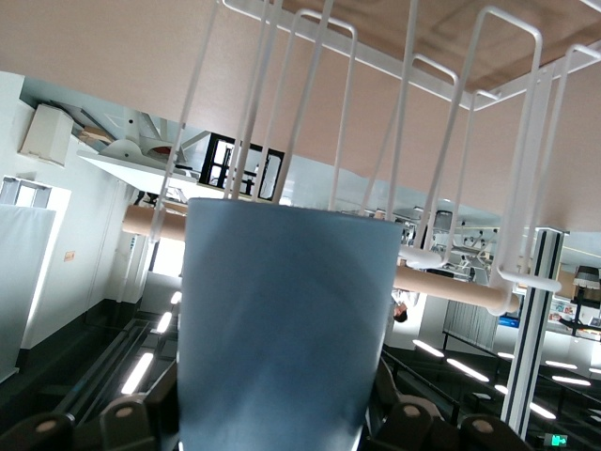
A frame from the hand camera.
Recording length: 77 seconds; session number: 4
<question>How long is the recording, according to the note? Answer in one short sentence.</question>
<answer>The recording is 77 seconds long.</answer>
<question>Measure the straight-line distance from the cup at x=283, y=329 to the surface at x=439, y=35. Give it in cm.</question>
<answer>approx. 23.9cm</answer>
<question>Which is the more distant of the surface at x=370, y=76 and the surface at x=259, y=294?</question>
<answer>the surface at x=370, y=76</answer>
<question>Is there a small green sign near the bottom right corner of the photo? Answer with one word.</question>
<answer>Yes</answer>
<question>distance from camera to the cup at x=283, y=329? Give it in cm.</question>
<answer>approx. 10.0cm</answer>
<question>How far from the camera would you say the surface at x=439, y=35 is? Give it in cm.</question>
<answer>approx. 24.7cm</answer>
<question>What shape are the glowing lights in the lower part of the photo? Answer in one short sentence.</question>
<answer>They are long, narrow strips.</answer>
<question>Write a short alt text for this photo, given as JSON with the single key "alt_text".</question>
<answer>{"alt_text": "Upside-down view of a blue-grey cup held in a dark gripper in front of a white wire rack, in a large indoor room"}</answer>
